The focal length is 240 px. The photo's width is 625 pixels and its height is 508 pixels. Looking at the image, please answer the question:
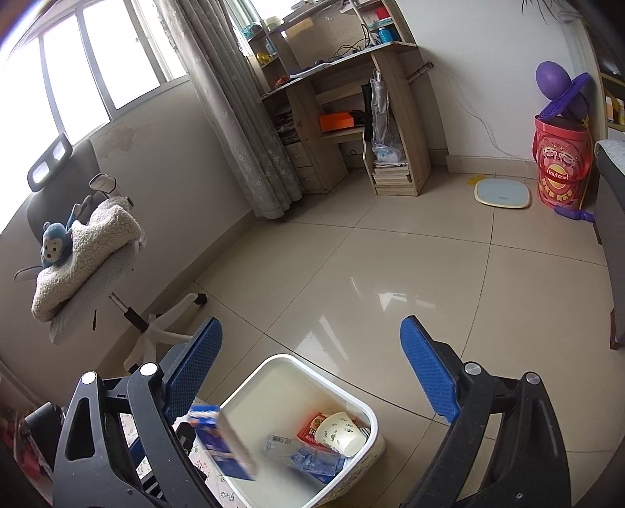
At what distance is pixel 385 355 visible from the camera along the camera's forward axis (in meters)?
0.563

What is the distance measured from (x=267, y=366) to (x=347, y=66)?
133.0 centimetres

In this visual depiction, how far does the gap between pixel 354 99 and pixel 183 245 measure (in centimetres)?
130.1

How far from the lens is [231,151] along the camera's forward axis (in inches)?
44.81

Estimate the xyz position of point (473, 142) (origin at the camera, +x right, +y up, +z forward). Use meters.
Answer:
(0.784, 0.551, 0.889)

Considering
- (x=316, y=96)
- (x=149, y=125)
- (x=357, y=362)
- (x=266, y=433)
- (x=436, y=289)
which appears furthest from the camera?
(x=316, y=96)

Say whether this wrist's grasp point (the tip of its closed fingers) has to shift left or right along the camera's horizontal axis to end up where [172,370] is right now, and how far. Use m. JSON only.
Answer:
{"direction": "left", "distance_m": 0.051}

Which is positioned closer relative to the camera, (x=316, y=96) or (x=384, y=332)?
(x=384, y=332)

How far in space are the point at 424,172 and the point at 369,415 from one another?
3.773 feet

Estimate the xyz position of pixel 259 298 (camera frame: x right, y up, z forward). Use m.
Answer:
(-0.210, -0.171, 0.941)

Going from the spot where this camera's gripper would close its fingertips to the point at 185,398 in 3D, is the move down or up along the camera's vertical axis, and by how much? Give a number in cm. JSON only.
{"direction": "down", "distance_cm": 1.7}

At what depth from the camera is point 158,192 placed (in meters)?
1.084

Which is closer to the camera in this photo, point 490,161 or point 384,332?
point 384,332

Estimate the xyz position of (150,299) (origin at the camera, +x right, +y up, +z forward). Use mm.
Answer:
(-913, -251, 1126)

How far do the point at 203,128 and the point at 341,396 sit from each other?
1.477 meters

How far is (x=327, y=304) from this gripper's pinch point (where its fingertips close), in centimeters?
66.3

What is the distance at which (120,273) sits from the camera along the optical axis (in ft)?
1.702

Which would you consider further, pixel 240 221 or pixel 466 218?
pixel 240 221

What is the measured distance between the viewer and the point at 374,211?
3.568 feet

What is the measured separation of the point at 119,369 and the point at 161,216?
90.7cm

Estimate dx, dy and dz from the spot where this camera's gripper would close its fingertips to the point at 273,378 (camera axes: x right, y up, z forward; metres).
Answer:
(-0.067, -0.168, 0.235)

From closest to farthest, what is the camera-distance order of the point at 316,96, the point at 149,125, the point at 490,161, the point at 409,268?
the point at 409,268 → the point at 490,161 → the point at 149,125 → the point at 316,96

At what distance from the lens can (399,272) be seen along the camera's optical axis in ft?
2.477

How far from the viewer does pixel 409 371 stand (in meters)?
0.500

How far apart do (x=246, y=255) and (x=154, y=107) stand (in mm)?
1034

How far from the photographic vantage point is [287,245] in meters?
1.168

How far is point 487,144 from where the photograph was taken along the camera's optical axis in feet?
2.756
